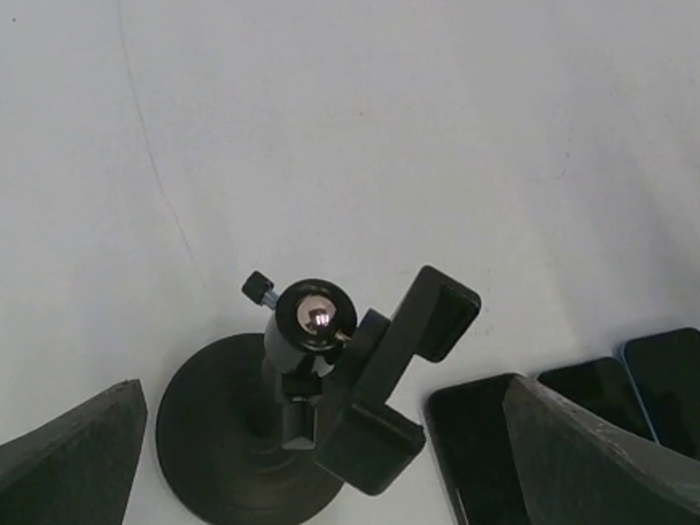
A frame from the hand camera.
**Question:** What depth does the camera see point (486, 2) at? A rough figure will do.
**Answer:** Approximately 22 inches

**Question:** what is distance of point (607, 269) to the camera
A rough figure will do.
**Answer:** Approximately 18 inches

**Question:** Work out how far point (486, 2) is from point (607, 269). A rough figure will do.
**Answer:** Approximately 10 inches

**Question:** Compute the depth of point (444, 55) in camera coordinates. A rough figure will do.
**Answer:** Approximately 20 inches

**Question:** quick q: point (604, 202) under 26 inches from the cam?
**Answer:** Yes

